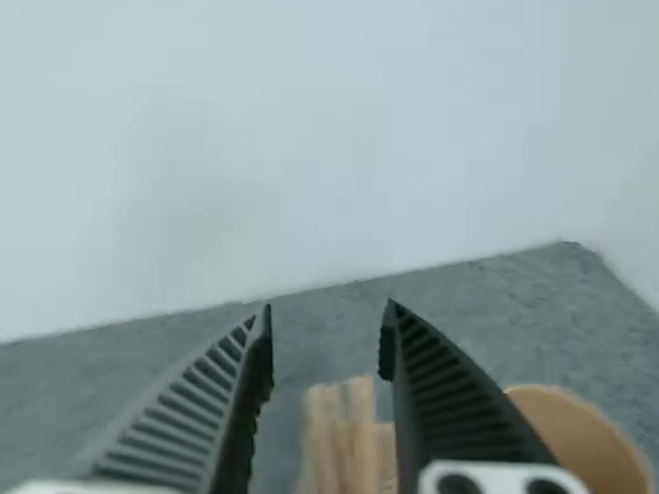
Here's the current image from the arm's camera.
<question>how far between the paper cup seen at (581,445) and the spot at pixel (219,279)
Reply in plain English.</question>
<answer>Estimated: 33.2 cm.</answer>
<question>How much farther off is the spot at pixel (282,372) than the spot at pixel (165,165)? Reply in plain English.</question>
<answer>The gap is 7.1 cm.</answer>
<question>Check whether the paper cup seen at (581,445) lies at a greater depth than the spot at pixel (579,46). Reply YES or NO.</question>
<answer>NO.</answer>
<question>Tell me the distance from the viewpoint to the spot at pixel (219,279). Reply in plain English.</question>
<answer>The camera is 50.0 cm from the spot at pixel (219,279).</answer>
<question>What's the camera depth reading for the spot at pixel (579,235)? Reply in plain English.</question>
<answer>73.3 cm from the camera.</answer>
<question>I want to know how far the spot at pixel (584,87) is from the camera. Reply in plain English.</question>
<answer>Close to 52.8 cm.</answer>
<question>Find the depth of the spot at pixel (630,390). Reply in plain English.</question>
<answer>About 53.9 cm.</answer>
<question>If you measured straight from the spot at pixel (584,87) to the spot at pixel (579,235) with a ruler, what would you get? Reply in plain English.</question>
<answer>It's about 26.5 cm.</answer>
